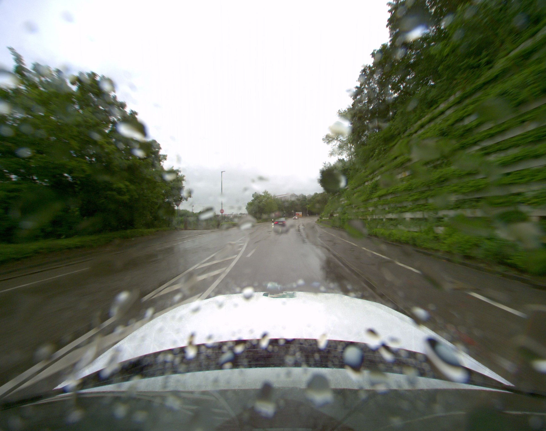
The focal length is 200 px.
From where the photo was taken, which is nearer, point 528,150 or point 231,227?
point 528,150

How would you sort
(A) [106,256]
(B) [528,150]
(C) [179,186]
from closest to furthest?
(B) [528,150] → (A) [106,256] → (C) [179,186]

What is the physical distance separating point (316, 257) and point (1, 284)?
800 centimetres

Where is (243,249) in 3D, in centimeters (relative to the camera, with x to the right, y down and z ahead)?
(-148, 155, 902)

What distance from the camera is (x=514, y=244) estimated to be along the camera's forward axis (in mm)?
4536

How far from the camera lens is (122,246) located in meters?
10.0

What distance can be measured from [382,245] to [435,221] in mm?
2091

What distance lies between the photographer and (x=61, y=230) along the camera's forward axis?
9.77 meters

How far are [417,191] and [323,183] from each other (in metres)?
26.8

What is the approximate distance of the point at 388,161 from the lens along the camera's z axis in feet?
44.3

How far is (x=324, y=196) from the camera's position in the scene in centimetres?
4953

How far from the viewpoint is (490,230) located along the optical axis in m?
4.73

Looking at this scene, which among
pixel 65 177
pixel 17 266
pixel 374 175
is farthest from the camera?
pixel 374 175

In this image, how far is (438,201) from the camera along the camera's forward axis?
7512mm

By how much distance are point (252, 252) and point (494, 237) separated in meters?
7.05

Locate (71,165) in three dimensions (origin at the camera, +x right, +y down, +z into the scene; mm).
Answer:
(-7714, -1813, 7686)

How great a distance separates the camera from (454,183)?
6968mm

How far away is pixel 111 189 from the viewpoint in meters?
9.86

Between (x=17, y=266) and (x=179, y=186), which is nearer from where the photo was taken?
(x=17, y=266)

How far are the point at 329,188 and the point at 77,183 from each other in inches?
1255

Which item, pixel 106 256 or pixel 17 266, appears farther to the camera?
pixel 106 256

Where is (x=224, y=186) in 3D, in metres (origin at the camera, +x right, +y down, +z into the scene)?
(-7.59, -3.98, 29.80)

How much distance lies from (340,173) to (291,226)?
11949 millimetres
